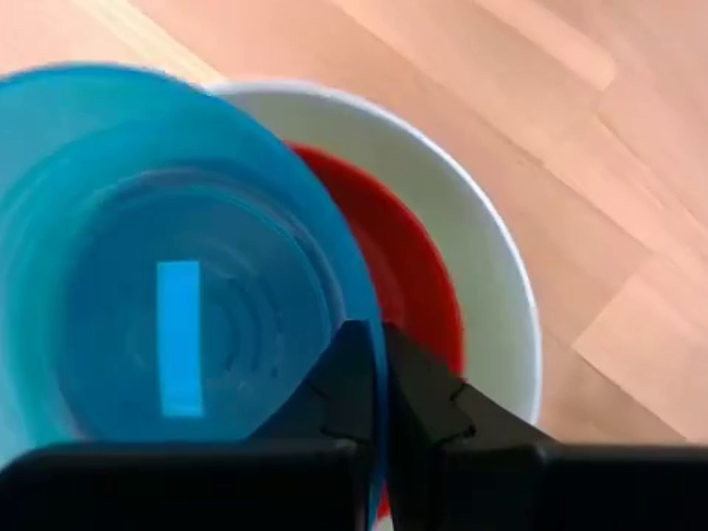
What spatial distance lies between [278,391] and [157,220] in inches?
2.29

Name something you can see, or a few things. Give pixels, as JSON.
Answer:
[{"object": "red bowl", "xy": [407, 263]}]

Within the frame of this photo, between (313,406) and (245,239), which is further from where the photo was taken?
(245,239)

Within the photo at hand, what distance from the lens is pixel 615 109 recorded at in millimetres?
178

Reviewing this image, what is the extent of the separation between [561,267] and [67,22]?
22.3 centimetres

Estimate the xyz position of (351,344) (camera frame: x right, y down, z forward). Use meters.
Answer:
(-0.001, 0.015, 0.092)

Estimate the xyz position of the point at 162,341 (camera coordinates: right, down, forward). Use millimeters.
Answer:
(-54, 21, 132)

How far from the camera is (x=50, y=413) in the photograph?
128mm

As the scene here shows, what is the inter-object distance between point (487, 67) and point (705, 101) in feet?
0.254

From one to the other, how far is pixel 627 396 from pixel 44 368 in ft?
0.651

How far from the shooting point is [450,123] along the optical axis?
0.600 feet

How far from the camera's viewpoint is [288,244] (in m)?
0.130

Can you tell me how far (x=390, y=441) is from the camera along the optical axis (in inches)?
3.30

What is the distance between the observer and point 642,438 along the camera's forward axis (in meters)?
0.184

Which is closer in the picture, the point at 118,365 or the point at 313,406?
the point at 313,406

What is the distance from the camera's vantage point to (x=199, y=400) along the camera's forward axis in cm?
13.2

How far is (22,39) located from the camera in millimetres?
194

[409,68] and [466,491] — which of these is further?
[409,68]
